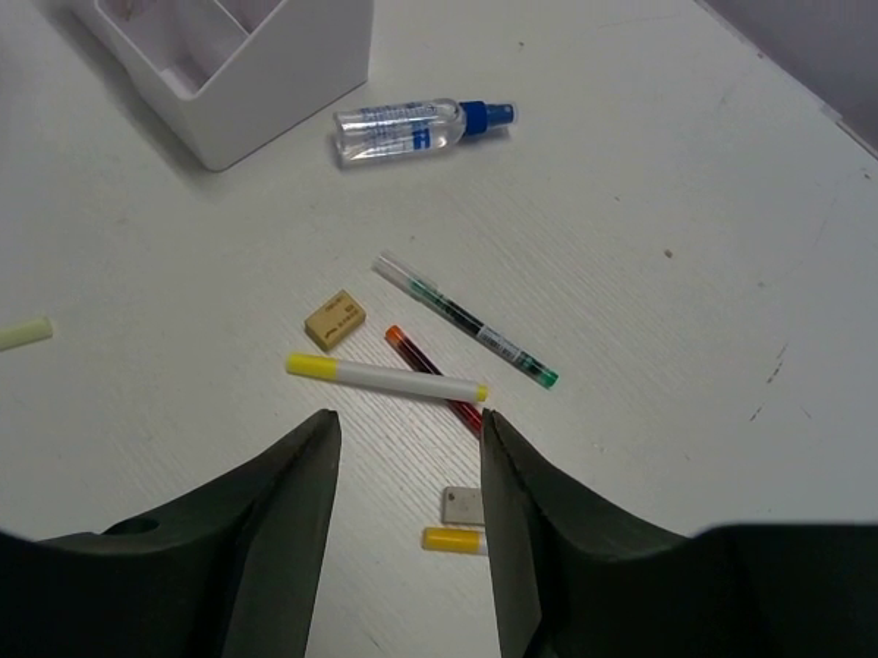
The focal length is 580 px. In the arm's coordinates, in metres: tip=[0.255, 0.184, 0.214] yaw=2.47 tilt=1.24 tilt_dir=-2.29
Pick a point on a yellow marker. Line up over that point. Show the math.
Yellow marker: pixel (317, 367)
Where the gripper would land: (375, 505)
Gap right in the image ~ -0.038 m
Gap up in the image ~ 0.081 m
Image right, in the arm's axes = (cos(yaw), sin(yaw)) = (cos(2.47), sin(2.47)) = (-0.783, 0.622)
Image up, in the arm's axes = (-sin(yaw), cos(yaw)) = (-0.622, -0.783)
Move = gap right * image right + gap up * image up = -0.038 * (-0.783, 0.622) + 0.081 * (-0.622, -0.783) = (-0.021, -0.087) m
New position = tip + move = (0.255, 0.184) + (-0.021, -0.087) = (0.234, 0.097) m
Length of the move = sqrt((-0.021)**2 + (-0.087)**2) = 0.089 m
Lined up to begin with (within 0.02 m)? 0.089 >= 0.02, so no
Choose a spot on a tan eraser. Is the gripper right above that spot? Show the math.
Tan eraser: pixel (339, 315)
Where the gripper would land: (375, 505)
Gap right in the image ~ -0.027 m
Gap up in the image ~ 0.113 m
Image right, in the arm's axes = (cos(yaw), sin(yaw)) = (cos(2.47), sin(2.47)) = (-0.783, 0.622)
Image up, in the arm's axes = (-sin(yaw), cos(yaw)) = (-0.622, -0.783)
Move = gap right * image right + gap up * image up = -0.027 * (-0.783, 0.622) + 0.113 * (-0.622, -0.783) = (-0.049, -0.105) m
New position = tip + move = (0.255, 0.184) + (-0.049, -0.105) = (0.206, 0.079) m
Length of the move = sqrt((-0.049)**2 + (-0.105)**2) = 0.116 m
Lined up (within 0.02 m)? 0.116 >= 0.02, so no
